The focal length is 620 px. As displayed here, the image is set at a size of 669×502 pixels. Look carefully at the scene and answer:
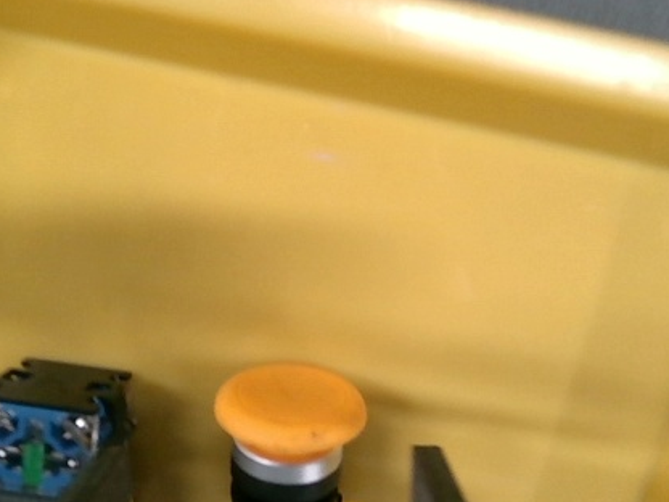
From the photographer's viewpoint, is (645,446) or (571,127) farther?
(645,446)

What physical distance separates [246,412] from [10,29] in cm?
11.7

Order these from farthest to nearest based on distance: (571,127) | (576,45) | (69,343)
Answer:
1. (69,343)
2. (571,127)
3. (576,45)

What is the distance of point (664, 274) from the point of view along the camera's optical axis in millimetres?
174

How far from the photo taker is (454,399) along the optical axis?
0.595 feet

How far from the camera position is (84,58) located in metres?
0.16

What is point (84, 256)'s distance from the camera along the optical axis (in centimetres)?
17.3

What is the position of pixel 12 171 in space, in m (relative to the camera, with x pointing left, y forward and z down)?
(0.090, 0.168, -0.022)

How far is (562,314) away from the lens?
0.578 feet

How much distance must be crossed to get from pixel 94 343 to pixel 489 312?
0.374 ft

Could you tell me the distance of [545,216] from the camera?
171 millimetres

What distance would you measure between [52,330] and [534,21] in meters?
0.15

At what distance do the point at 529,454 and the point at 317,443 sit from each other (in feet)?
0.24

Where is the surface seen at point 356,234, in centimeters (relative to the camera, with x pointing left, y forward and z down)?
(-0.6, 17.2, -0.5)

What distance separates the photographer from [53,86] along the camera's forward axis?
0.16 m

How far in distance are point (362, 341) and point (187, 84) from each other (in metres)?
0.09

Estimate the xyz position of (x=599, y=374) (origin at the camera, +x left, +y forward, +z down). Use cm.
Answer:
(-7.5, 18.0, 3.5)

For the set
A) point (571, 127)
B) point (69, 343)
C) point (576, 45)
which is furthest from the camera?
point (69, 343)

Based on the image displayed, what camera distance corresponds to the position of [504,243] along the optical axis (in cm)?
17.2

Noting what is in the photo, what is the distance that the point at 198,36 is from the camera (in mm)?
145

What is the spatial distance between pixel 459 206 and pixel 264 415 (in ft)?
0.25

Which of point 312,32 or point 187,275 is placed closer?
point 312,32
